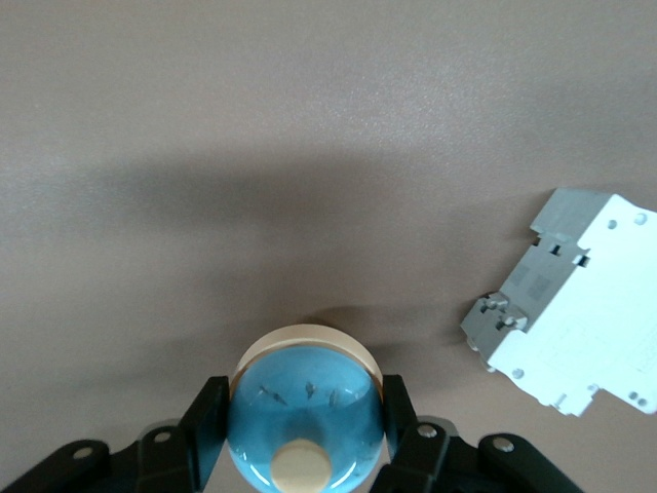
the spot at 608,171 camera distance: 0.162 metres
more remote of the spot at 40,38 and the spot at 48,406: the spot at 48,406
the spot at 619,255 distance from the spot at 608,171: 0.047 metres
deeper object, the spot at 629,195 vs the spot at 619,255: the spot at 629,195
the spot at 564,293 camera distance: 0.138 metres
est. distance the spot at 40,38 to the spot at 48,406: 0.165 metres
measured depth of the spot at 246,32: 0.153 metres
